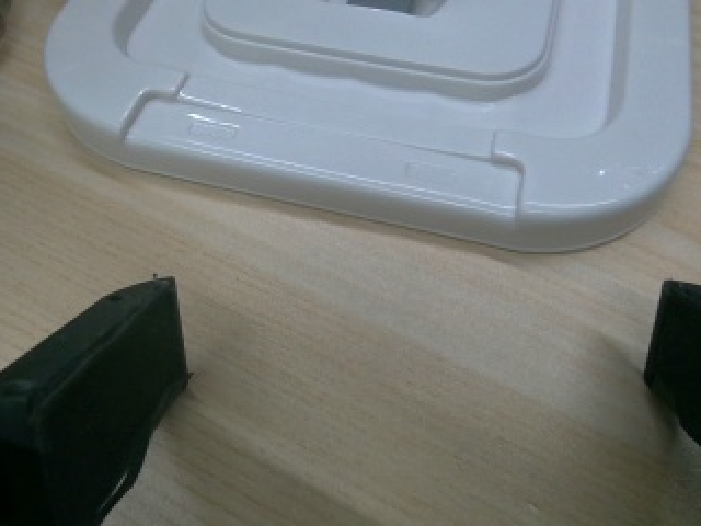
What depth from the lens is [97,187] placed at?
4.82 inches

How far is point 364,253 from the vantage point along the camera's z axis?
0.361 feet

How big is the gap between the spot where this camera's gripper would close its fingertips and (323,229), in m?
0.03

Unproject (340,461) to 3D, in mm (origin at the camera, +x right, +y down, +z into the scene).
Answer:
(-2, 37, 90)

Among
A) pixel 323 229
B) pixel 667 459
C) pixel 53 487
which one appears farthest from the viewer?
pixel 323 229

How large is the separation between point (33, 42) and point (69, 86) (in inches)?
1.75

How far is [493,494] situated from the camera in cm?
8.6

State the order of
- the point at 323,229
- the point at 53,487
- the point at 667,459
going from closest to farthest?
the point at 53,487
the point at 667,459
the point at 323,229

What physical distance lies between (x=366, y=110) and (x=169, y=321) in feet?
0.24

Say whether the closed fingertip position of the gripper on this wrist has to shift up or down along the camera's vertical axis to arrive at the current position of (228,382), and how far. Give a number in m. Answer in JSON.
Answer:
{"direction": "down", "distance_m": 0.018}

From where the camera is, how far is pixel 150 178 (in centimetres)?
12.3

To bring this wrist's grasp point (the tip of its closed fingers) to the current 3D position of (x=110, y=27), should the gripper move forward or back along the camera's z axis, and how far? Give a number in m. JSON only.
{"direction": "forward", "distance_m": 0.019}

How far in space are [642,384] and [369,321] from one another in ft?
0.19

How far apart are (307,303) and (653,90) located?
10.0cm

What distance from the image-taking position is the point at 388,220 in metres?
0.11

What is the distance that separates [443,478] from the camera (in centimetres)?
8.8

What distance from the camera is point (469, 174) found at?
0.11m

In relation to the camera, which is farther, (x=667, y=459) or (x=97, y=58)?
(x=97, y=58)

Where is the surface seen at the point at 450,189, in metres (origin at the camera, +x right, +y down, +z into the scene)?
(0.022, -0.016, 0.104)

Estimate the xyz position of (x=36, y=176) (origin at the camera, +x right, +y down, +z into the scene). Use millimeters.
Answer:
(-80, -22, 125)

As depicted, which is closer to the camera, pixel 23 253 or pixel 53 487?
pixel 53 487

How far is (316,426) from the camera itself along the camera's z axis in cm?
9.3

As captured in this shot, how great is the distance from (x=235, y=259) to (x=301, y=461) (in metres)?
0.05

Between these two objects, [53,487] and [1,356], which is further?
[1,356]

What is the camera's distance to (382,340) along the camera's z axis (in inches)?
3.96

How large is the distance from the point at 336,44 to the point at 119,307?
0.09 meters

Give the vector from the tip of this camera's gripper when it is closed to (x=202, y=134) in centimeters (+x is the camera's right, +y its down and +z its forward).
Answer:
(-4.9, -3.7, 0.3)
